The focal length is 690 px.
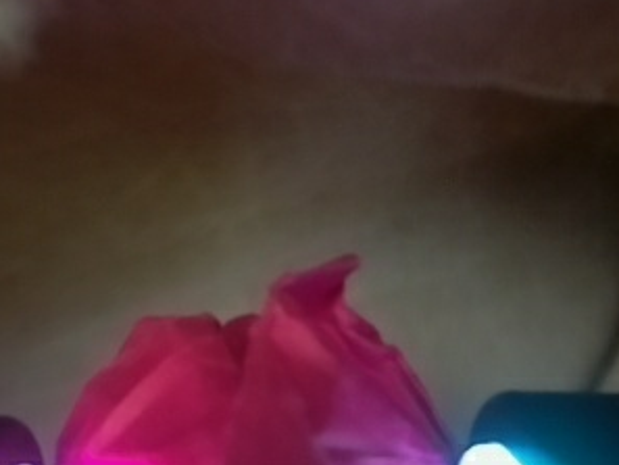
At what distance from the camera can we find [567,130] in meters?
0.131

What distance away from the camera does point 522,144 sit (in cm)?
13.1

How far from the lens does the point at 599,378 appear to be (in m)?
0.134

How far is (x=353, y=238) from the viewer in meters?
0.133

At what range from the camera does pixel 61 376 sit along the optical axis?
0.125 meters

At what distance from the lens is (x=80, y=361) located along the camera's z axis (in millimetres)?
126

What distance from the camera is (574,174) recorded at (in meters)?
0.134

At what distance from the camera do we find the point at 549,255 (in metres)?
0.137

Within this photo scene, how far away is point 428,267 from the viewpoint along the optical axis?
0.135 metres
